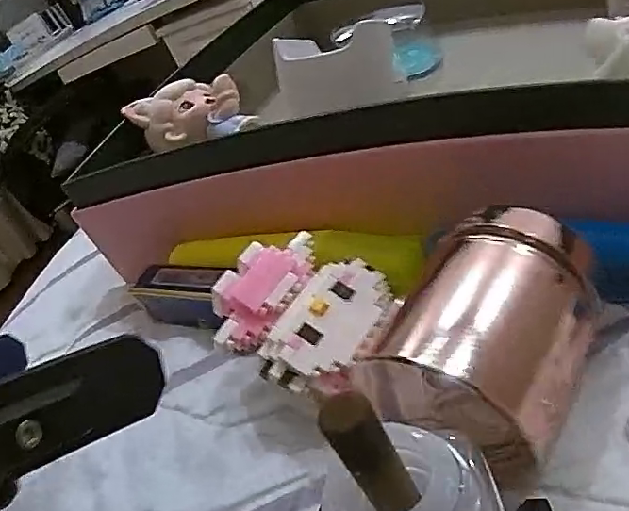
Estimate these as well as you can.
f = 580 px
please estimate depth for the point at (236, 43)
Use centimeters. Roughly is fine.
roughly 35 cm
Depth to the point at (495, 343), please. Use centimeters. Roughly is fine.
roughly 11 cm
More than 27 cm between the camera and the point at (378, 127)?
no
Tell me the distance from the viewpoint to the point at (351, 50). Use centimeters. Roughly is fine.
roughly 23 cm
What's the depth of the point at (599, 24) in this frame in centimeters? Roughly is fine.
roughly 16 cm
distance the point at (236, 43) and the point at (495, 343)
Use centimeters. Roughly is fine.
roughly 29 cm
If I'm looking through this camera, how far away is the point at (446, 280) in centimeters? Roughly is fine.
roughly 13 cm
